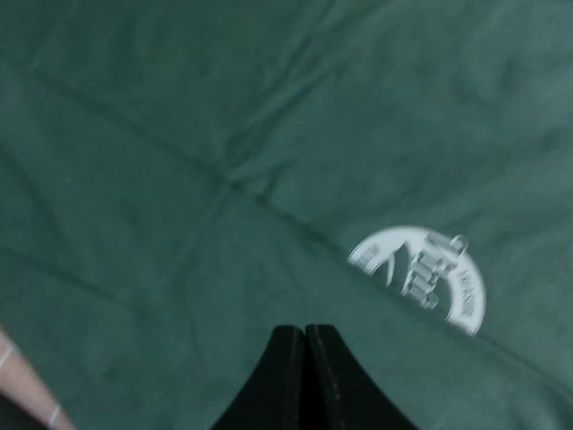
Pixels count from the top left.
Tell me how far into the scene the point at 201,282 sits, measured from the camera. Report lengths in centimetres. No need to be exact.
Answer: 32
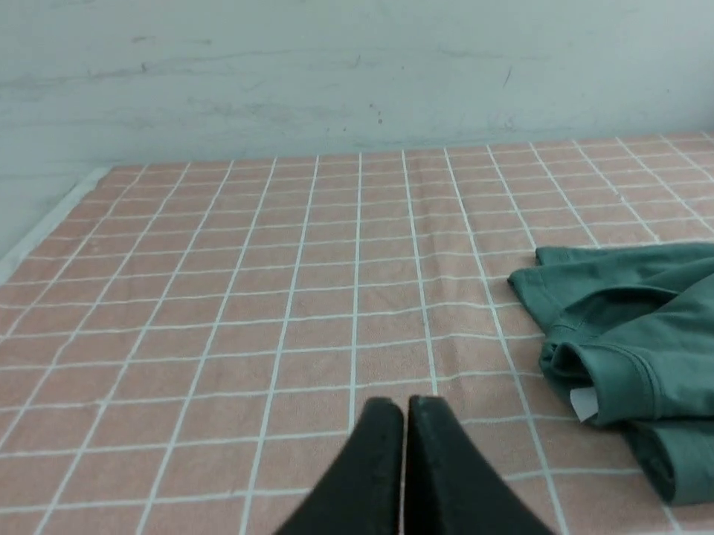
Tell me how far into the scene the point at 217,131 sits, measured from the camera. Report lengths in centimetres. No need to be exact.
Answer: 78
